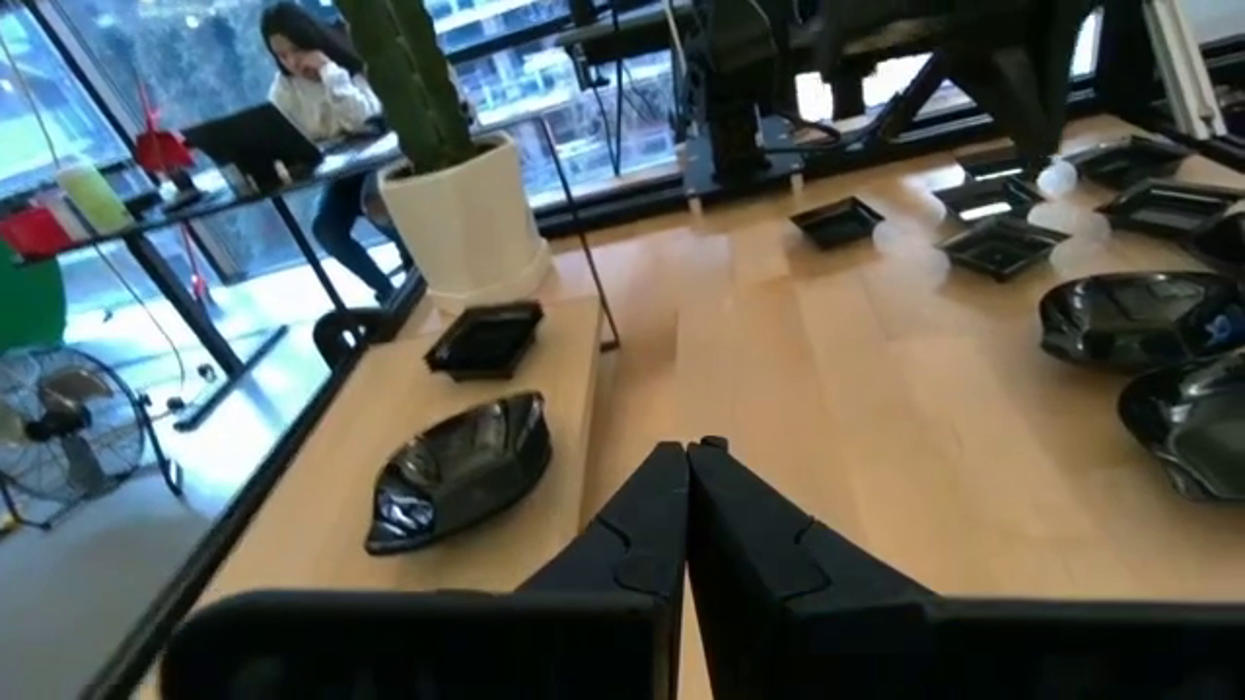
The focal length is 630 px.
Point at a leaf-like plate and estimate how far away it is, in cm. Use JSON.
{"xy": [462, 467], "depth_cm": 30.4}
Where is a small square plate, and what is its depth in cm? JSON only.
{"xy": [489, 337], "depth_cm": 41.4}
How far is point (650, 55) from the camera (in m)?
1.119
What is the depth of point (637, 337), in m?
0.502
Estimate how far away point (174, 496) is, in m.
1.960
